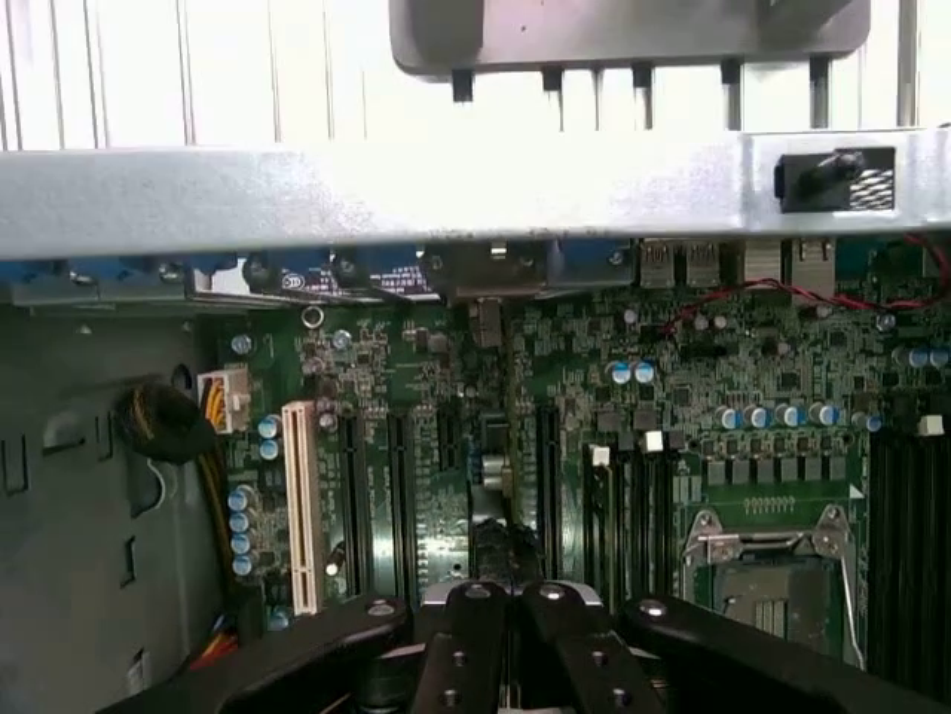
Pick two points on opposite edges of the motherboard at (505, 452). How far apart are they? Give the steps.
Physical size ≈ 27.4 cm
Endpoints: (226, 452), (871, 452)
Apparent size = 871 − 226 = 645 px
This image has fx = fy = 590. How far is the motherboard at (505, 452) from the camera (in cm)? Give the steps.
Depth = focal length × physical size ÷ apparent size = 590 × 27.4 ÷ 645 = 25.1 cm
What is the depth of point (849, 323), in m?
0.244
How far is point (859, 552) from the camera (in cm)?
25.1
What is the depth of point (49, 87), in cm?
25.1
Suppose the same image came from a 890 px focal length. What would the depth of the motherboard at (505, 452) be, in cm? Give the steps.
Depth = focal length × physical size ÷ apparent size = 890 × 27.4 ÷ 645 = 37.8 cm
